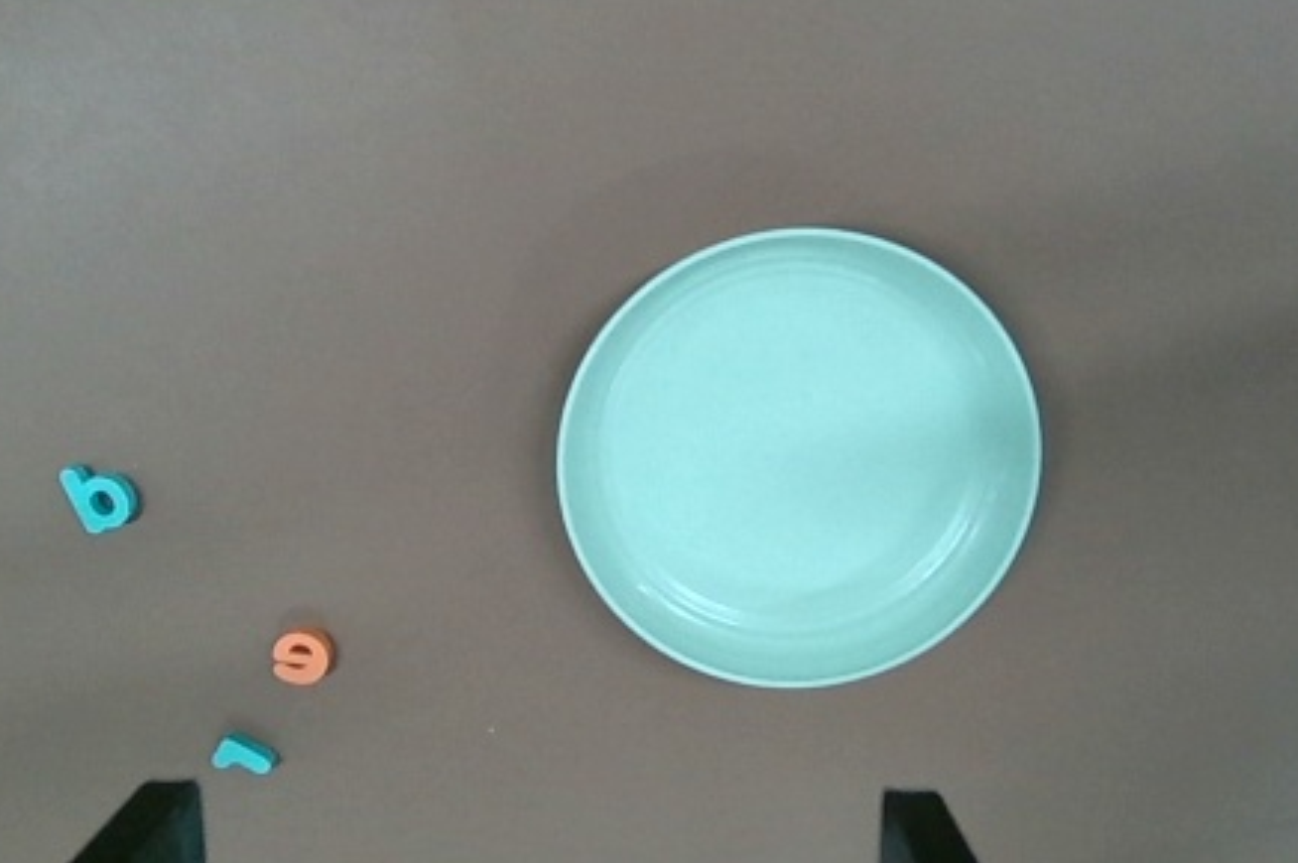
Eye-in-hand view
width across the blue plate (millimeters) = 200
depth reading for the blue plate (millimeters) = 495
